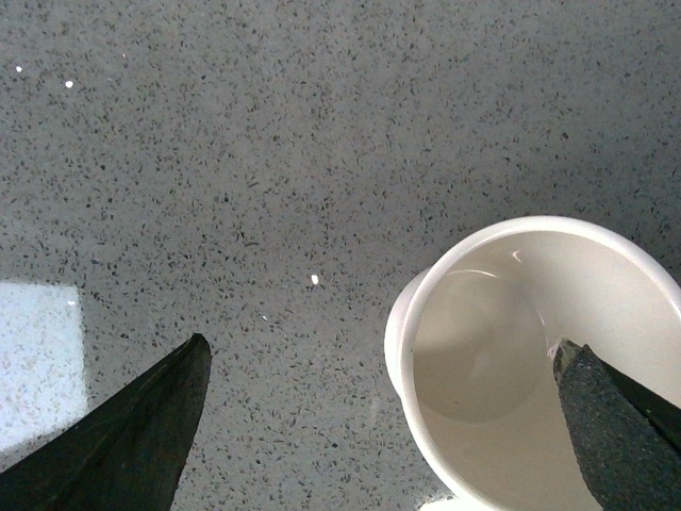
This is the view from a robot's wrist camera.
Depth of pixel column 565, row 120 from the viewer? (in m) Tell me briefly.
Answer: Pixel column 565, row 120 sits about 0.223 meters away.
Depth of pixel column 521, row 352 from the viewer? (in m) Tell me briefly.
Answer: Pixel column 521, row 352 sits about 0.206 meters away.
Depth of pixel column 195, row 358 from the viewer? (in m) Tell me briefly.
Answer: Pixel column 195, row 358 sits about 0.092 meters away.
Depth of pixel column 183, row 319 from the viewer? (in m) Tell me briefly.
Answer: Pixel column 183, row 319 sits about 0.210 meters away.
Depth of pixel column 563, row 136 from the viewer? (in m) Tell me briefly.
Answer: Pixel column 563, row 136 sits about 0.222 meters away.
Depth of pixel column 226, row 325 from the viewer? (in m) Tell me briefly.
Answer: Pixel column 226, row 325 sits about 0.209 meters away.
